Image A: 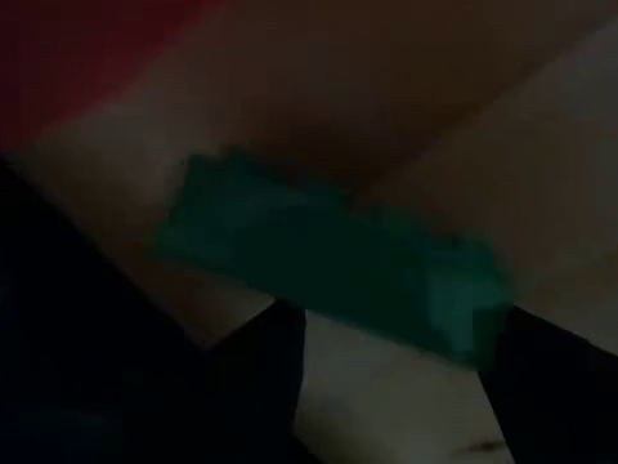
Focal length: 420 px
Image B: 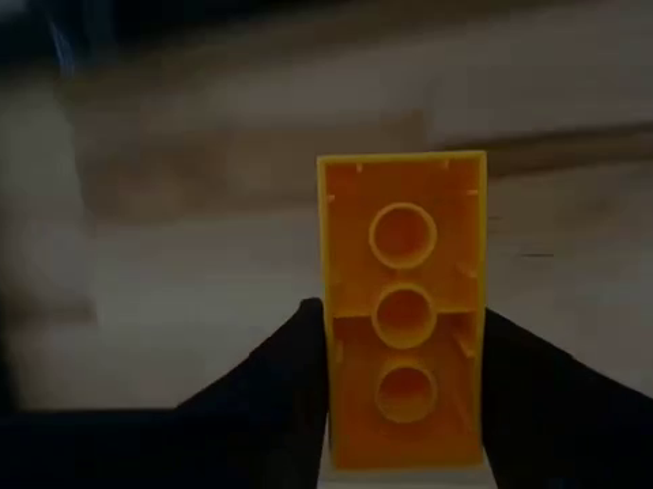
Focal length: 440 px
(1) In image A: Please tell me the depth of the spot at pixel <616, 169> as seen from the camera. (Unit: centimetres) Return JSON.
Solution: {"value_cm": 9}
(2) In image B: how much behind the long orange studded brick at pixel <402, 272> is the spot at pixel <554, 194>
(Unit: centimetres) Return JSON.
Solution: {"value_cm": 5}
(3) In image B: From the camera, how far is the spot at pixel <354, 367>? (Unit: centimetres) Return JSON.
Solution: {"value_cm": 9}
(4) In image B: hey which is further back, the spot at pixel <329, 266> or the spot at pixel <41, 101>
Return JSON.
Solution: {"value": "spot at pixel <41, 101>"}
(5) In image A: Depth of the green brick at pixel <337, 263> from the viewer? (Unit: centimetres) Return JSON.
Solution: {"value_cm": 9}
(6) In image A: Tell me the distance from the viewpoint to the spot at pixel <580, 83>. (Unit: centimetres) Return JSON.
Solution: {"value_cm": 8}
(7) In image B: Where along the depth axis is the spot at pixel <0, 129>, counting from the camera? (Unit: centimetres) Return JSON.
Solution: {"value_cm": 19}
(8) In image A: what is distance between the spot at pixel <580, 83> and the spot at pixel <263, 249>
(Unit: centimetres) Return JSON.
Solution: {"value_cm": 7}
